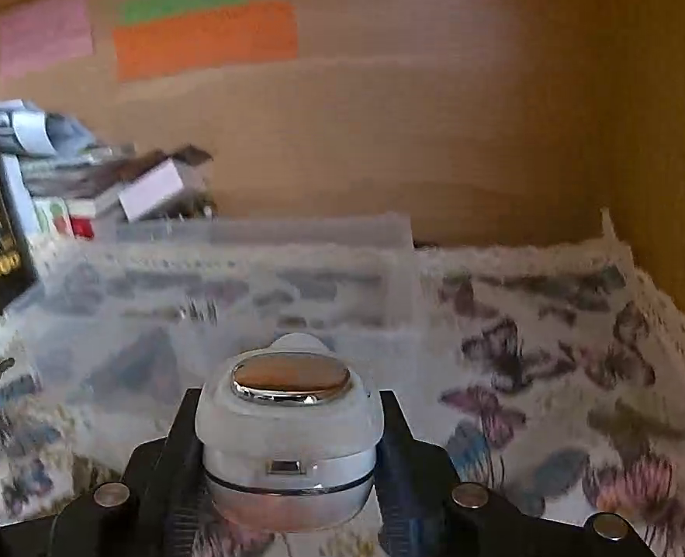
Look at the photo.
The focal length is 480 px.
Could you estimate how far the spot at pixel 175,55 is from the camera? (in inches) 17.5 inches
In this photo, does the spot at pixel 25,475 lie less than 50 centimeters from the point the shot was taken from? yes
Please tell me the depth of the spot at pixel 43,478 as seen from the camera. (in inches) 8.6 inches
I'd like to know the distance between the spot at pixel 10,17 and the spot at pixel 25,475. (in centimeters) 53.2 centimeters
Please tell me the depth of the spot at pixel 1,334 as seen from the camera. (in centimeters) 34.9 centimeters
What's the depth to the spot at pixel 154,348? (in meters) 0.244 meters
